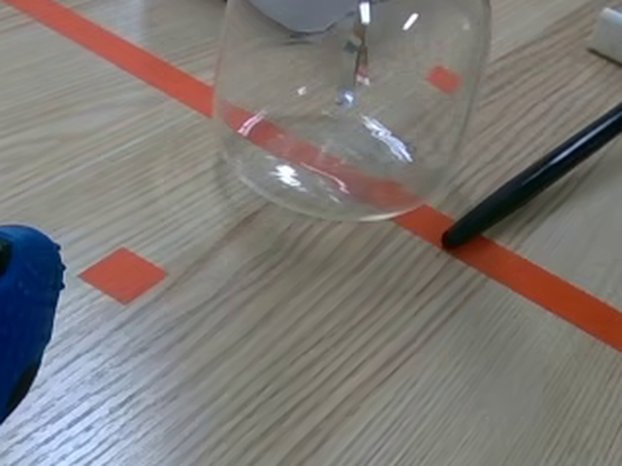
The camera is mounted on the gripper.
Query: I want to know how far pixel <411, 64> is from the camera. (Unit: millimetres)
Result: 242 millimetres.
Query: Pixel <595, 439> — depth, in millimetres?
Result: 221 millimetres.
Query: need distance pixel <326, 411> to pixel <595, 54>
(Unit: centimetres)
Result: 32.2 centimetres.
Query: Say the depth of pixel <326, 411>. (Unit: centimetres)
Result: 21.1 centimetres.
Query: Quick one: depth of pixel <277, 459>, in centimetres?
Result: 19.7 centimetres.
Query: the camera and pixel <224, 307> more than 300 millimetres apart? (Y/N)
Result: N.
